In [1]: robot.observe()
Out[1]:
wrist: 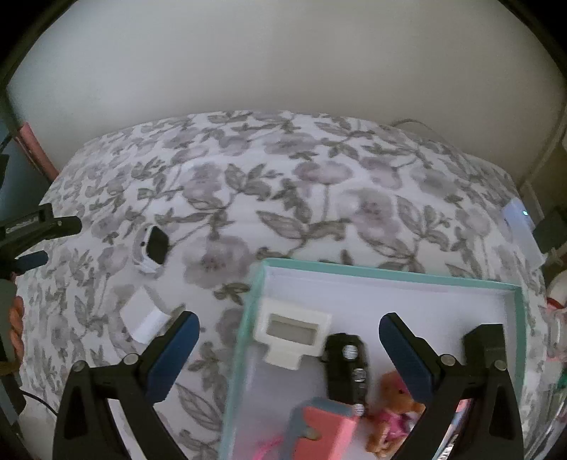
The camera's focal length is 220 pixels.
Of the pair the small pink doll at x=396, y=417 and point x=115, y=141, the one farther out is point x=115, y=141.
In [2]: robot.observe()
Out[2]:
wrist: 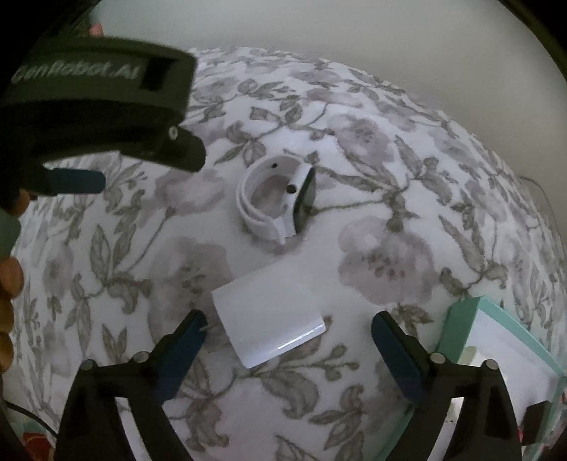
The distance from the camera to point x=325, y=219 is 14.1 centimetres.
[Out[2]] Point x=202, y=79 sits 24.0 centimetres from the camera.
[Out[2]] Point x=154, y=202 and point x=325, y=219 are 13.2 centimetres apart.
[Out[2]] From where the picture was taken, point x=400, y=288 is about 12.3 centimetres away.
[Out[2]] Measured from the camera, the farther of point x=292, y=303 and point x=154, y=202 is point x=154, y=202.
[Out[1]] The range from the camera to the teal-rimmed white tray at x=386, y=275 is 16.4 centimetres.
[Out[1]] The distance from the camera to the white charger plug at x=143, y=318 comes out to 15.7 centimetres.
